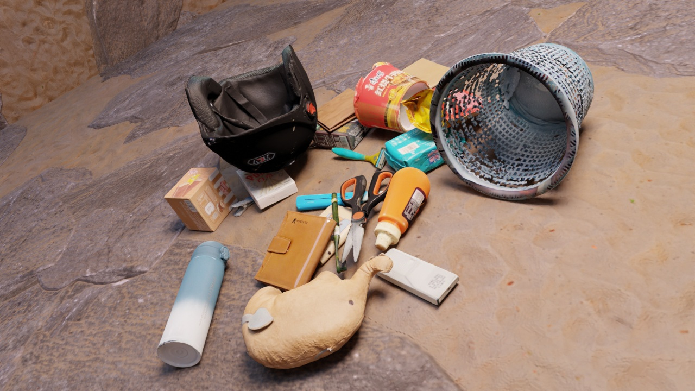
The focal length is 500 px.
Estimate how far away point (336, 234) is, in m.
0.81
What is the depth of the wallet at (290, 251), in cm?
80.5
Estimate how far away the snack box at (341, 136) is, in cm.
109.1
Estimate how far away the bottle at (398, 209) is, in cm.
79.4
